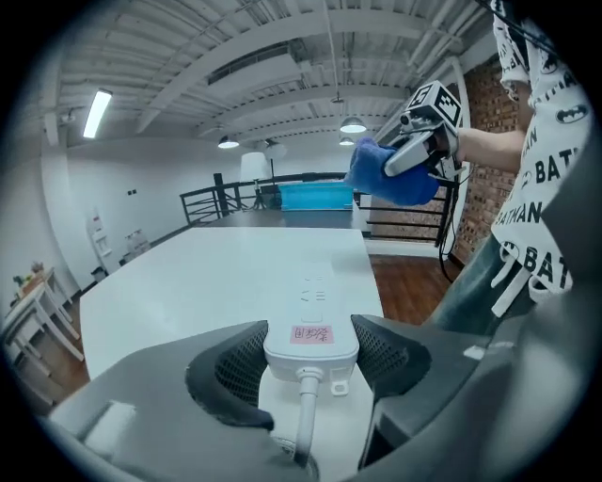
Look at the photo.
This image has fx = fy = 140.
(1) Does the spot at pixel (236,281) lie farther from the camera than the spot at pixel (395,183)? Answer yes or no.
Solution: yes
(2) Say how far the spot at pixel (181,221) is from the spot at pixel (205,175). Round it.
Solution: 157 cm
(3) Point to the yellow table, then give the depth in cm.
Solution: I can't find the yellow table in this picture.
